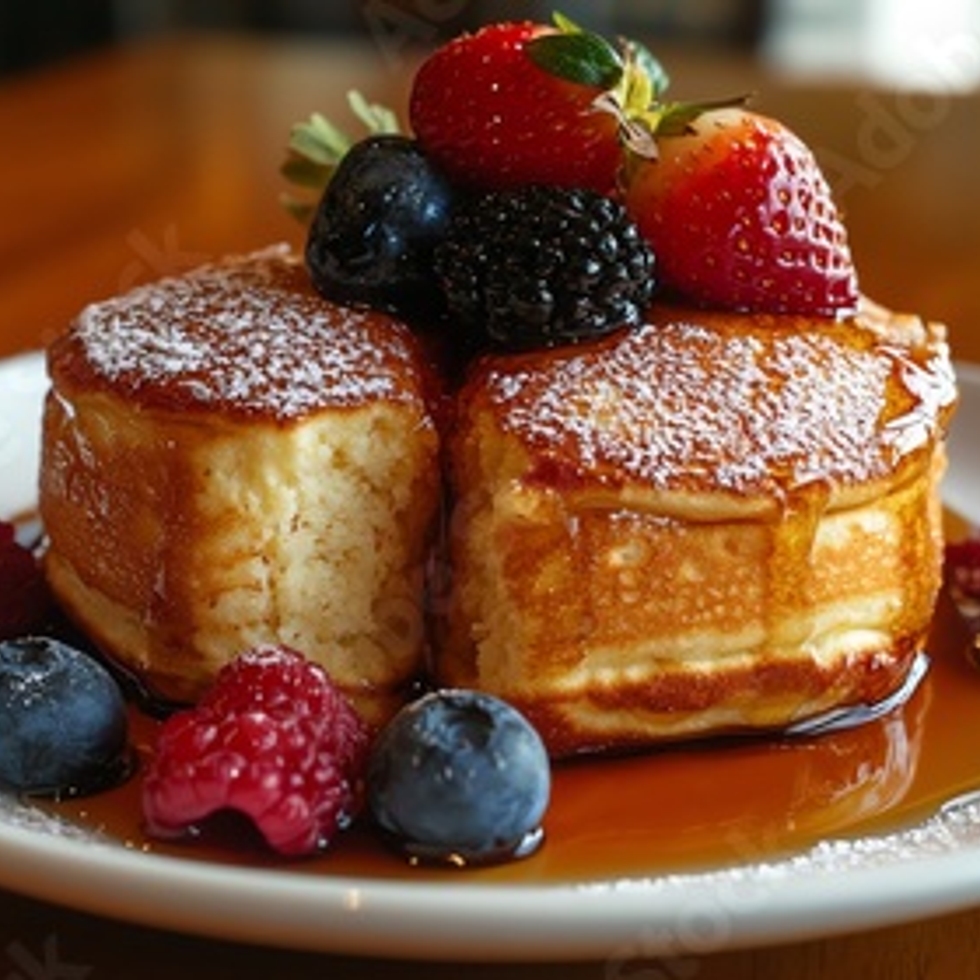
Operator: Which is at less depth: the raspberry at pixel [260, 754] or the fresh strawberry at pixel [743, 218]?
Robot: The raspberry, I think.
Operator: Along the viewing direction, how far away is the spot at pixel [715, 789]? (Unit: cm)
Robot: It's about 33.3 centimeters away.
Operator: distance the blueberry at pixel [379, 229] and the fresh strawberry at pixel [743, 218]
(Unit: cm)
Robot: They're about 4.2 centimeters apart.
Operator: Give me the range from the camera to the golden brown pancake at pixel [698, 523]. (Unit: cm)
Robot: Close to 33.5 centimeters.
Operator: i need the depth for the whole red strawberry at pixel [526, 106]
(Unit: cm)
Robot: Roughly 35.7 centimeters from the viewpoint.
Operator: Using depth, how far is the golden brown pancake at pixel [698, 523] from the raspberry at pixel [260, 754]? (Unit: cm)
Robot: approx 5.8 centimeters
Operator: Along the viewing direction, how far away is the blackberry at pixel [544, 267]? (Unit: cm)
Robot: It's roughly 34.3 centimeters from the lens.
